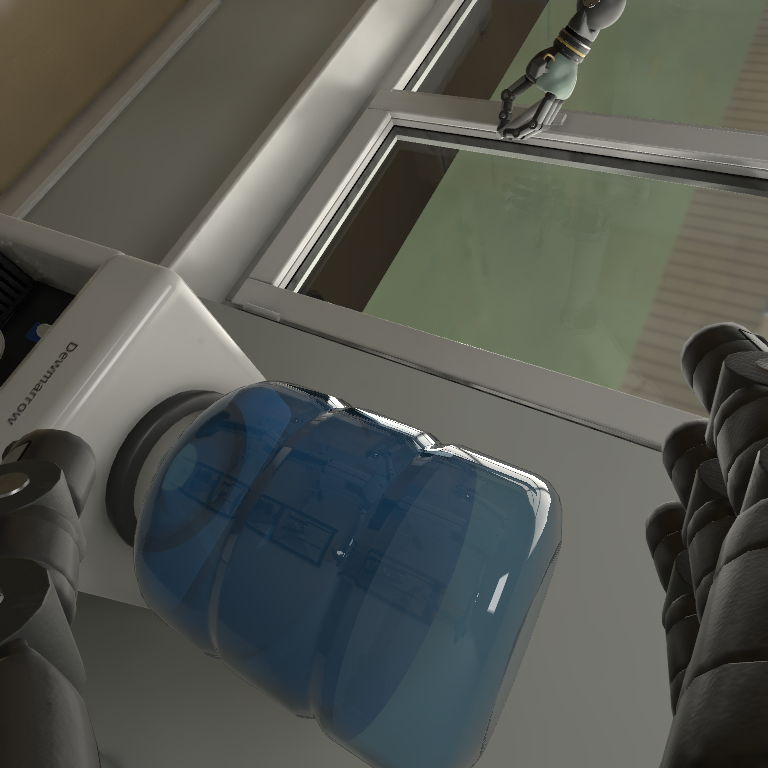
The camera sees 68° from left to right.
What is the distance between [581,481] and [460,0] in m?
1.337

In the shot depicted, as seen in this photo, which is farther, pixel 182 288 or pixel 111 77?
pixel 111 77

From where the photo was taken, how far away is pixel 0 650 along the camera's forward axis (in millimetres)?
76

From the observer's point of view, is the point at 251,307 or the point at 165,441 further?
the point at 251,307

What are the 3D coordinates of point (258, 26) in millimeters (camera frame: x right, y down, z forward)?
(-313, -891, 1429)

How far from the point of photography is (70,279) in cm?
67.0

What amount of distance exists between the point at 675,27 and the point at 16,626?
4739 mm

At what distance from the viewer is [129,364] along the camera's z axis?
53.4 centimetres

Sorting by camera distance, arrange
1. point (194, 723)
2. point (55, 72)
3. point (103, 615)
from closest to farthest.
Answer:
point (194, 723)
point (103, 615)
point (55, 72)

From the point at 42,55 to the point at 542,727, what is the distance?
159.3 centimetres

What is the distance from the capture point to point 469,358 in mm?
905

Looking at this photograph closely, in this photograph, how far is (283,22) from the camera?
141.0cm

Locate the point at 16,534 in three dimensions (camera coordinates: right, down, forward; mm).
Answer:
(-62, 26, 97)

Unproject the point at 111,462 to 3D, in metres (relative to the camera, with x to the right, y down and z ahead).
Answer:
(-0.262, 0.076, 0.552)

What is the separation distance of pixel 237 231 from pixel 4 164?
634 mm

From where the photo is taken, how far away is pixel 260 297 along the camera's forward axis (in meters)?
1.070

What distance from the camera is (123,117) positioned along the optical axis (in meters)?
1.367

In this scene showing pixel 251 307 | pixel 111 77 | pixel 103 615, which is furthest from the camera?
pixel 111 77

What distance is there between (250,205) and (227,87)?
1.374ft

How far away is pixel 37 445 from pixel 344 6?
1.559m

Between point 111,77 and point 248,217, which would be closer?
point 248,217

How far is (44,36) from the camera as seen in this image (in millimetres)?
1277

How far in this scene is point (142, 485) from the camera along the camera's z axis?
0.598 m
